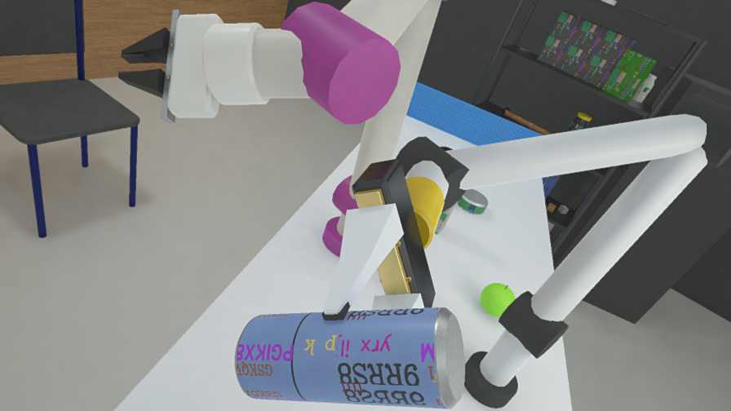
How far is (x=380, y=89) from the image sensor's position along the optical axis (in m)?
0.396

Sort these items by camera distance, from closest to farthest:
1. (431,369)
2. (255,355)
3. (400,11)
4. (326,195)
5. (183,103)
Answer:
(431,369)
(255,355)
(183,103)
(400,11)
(326,195)

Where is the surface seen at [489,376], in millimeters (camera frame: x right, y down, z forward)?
(192, 266, 673)

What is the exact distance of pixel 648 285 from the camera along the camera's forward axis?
2417 millimetres

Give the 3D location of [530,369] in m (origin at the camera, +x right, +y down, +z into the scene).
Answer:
(0.295, 0.294, 0.774)

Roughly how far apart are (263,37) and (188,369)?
1.447 feet

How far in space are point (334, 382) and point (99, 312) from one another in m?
1.642

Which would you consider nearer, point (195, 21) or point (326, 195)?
point (195, 21)

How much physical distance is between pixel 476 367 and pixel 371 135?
0.413m

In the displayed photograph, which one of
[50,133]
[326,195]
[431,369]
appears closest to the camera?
[431,369]

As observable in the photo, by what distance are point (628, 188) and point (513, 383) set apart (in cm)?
34.7

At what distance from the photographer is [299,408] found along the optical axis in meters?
0.582

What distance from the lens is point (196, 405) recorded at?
543 mm

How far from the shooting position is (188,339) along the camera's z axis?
613 millimetres

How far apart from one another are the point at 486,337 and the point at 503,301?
7.5cm

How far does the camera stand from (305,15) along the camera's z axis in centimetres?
38.4

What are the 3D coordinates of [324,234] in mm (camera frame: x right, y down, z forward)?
(-83, 58, 872)

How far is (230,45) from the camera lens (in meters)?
0.376

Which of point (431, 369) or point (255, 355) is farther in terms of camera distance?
point (255, 355)

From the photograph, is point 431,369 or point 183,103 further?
point 183,103

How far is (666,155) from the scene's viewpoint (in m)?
0.522

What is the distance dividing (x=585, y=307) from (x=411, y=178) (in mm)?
2508

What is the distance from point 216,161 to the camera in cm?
255.9
